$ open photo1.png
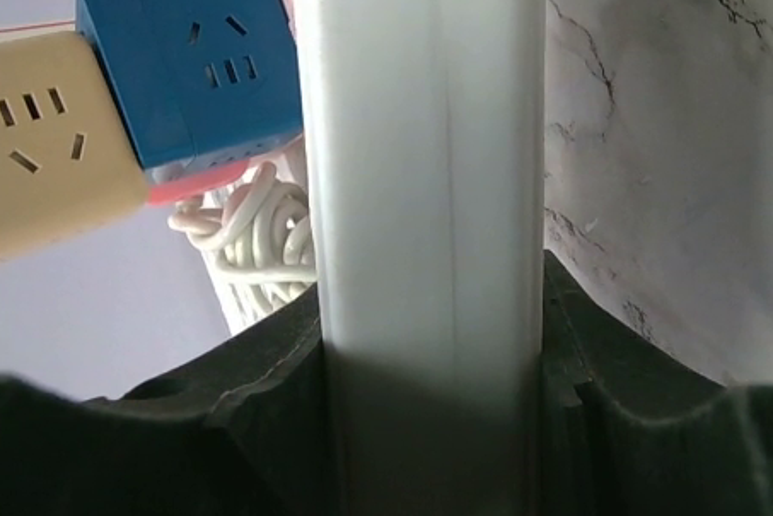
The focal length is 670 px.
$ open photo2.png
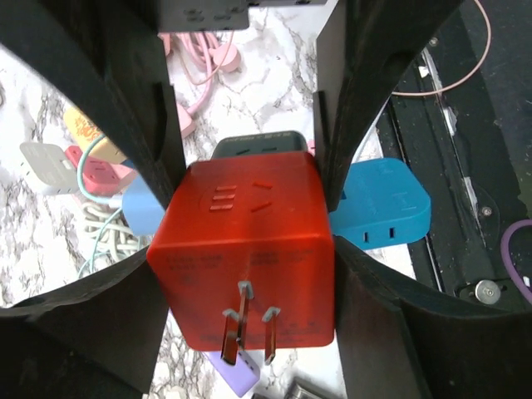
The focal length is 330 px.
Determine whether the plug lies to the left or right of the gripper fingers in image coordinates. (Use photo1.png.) left
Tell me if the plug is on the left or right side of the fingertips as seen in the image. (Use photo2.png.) right
